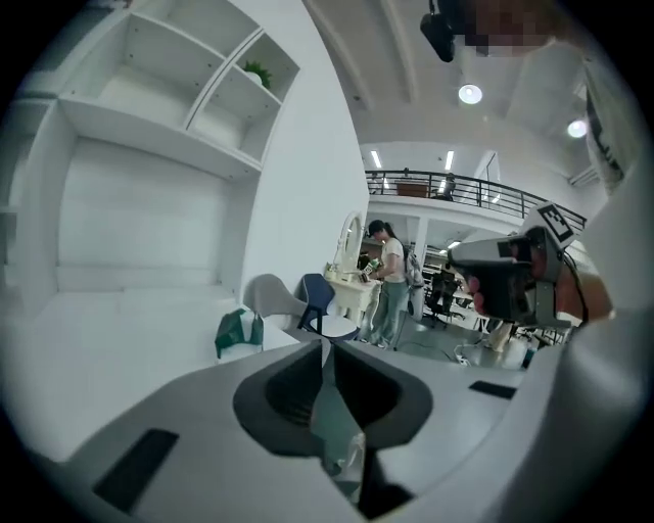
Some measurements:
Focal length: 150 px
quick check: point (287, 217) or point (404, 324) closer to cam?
point (287, 217)
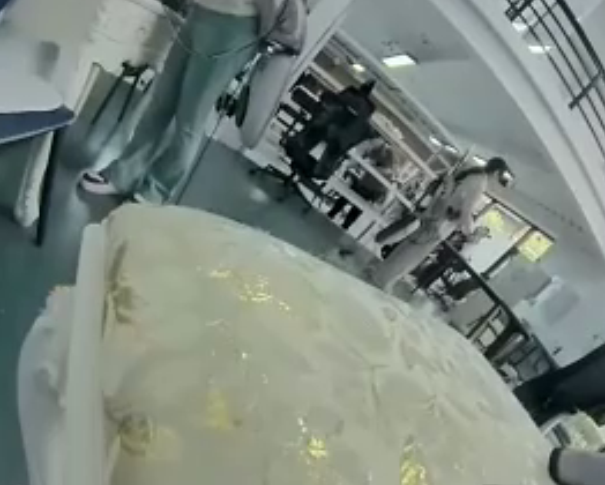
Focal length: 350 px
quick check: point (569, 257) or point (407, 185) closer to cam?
point (407, 185)
